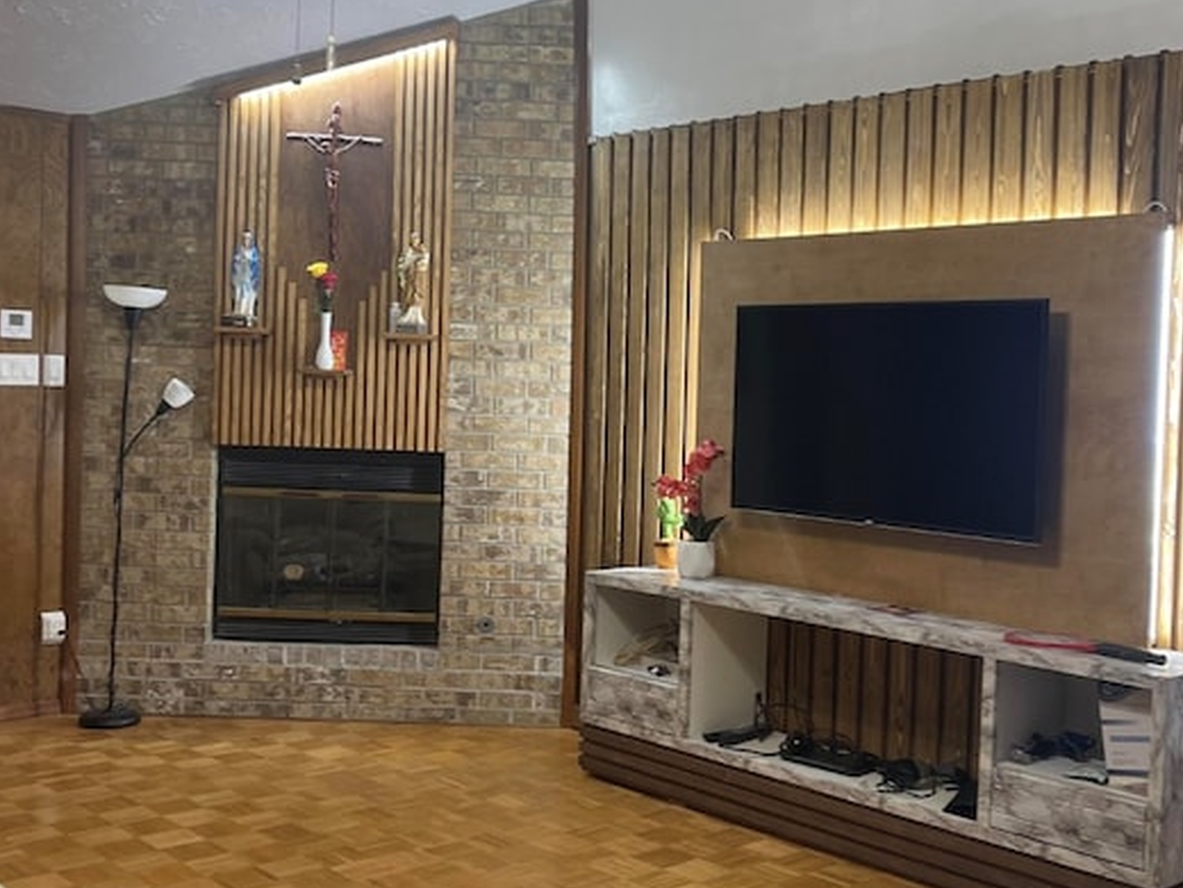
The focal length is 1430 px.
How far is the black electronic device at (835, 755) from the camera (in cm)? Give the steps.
Edge pixels: (781, 744), (879, 769)
Actual size ≈ 33.0 cm
Size in pixels = √((879 - 781)² + (769 - 744)²) = 101 px
Distance = focal length × actual size / size in pixels = 1430 × 33.0 / 101 = 467.2 cm
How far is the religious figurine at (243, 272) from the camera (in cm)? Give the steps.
Edge pixels: (245, 229), (245, 327)
Actual size ≈ 39.7 cm
Size in pixels = 327 - 229 = 98 px
Distance = focal length × actual size / size in pixels = 1430 × 39.7 / 98 = 579.3 cm
